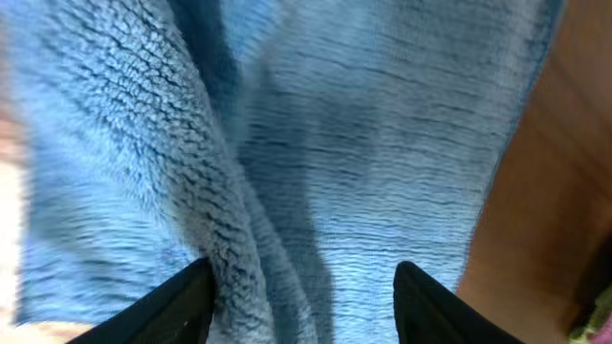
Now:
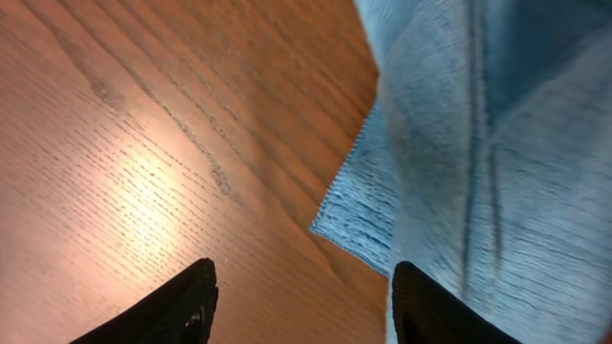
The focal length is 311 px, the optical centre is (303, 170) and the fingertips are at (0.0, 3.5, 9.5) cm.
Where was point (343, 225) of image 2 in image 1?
[75, 296]
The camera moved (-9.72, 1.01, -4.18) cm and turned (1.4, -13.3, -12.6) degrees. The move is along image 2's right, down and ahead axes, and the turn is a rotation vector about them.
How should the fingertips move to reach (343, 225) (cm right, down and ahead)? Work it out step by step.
Same point in image 1: (75, 296)
Lens distortion: small
Corrected for the turn = (75, 296) rotated by (-1.4, 13.3, 12.6) degrees = (151, 248)
Shift in x = 151 - 343 = -192 px
Pixels from centre = 151 - 303 = -152 px
Depth = (focal length × move right - pixels from centre × move ahead) / shift = (311 × (-9.72) - (-152) × (-4.18)) / (-192) = (-3022.92 - 635.36) / (-192) = -3658.28 / (-192) = 19.1 cm
Right of the camera = (x - centre x) × depth / focal length = (343 - 303) × 19.1 / 311 = 2.5 cm
Down from the camera = (y - centre y) × depth / focal length = (225 - 170) × 19.1 / 311 = 3.4 cm
Offset = (right, down, depth) - fingertips = (2.5, 3.4, 19.1) - (0.0, 3.5, 9.5) = (2.5, -0.1, 9.6) cm
Between the fingers? no
